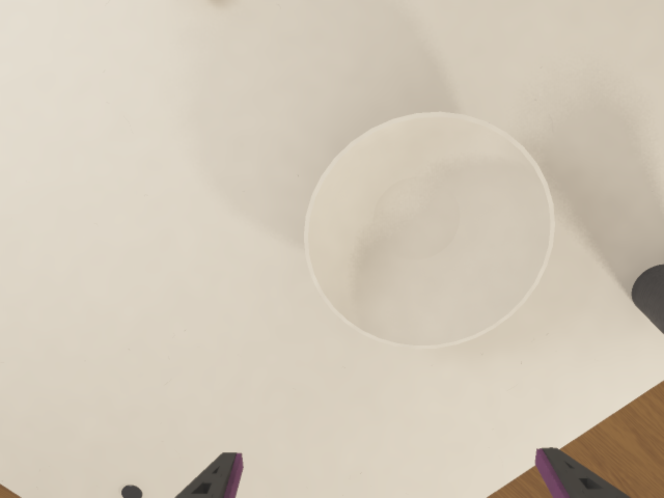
the spot at (437, 115) sideways distance from gripper (m; use signs: + is left) = -0.049
fingertips to the spot at (160, 9) (m) = 0.343
the spot at (437, 115) offset above or below gripper aim (wrist camera) (m; positive means up) = 0.090
axial distance tip to the spot at (437, 115) (m) = 0.202
